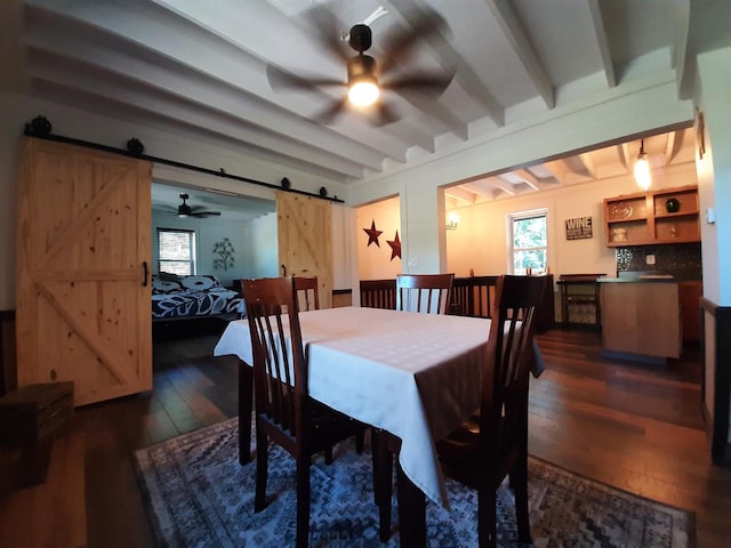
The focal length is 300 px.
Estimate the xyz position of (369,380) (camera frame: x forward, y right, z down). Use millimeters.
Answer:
(906, 12, 327)

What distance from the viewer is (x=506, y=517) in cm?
126

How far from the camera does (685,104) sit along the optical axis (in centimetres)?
213

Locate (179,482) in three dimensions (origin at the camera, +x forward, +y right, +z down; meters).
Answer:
(1.51, -0.95, 1.06)

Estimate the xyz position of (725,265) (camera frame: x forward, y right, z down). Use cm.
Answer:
(161, 197, -5)

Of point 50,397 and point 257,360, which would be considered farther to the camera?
point 50,397

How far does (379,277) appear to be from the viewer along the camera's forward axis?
21.0 ft

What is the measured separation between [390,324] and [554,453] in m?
1.20

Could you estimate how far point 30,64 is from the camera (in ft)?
6.73

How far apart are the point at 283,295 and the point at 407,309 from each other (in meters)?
1.44

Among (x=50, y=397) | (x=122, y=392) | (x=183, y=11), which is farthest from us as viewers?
(x=122, y=392)

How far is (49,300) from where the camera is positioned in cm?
233

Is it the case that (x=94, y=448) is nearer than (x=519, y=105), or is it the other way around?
(x=94, y=448)

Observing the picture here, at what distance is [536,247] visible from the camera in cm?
584

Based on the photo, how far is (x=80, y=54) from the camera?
1.92 m

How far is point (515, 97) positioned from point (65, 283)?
419 centimetres

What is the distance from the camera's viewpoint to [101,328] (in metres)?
2.53

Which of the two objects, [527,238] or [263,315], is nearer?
[263,315]

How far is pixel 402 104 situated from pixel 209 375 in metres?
3.37

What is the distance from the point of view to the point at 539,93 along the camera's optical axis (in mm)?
2512

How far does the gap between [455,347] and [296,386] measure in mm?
604

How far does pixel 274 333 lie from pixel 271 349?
5.6 inches

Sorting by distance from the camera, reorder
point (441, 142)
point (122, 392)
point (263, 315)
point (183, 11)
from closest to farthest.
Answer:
point (263, 315), point (183, 11), point (122, 392), point (441, 142)
